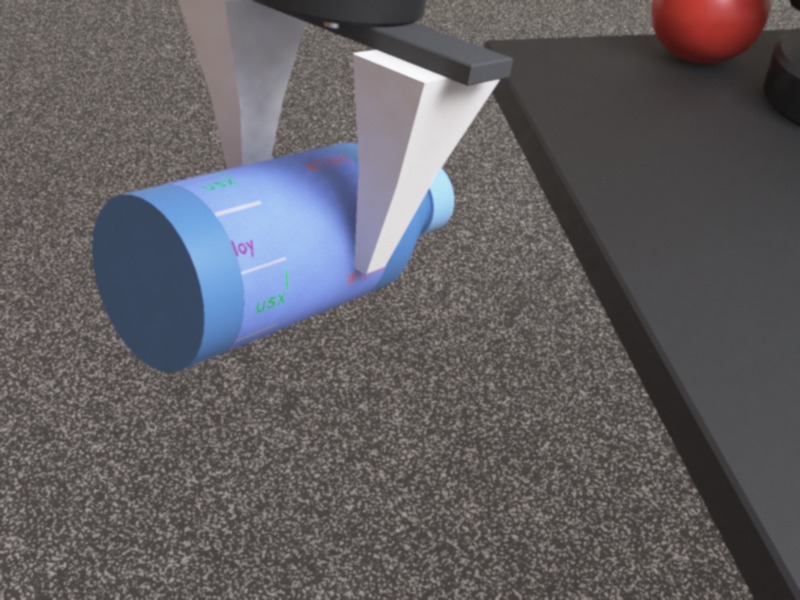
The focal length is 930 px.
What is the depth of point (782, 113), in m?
0.614
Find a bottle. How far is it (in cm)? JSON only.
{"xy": [241, 253], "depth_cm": 27.8}
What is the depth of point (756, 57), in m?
0.700
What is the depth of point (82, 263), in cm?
209.8
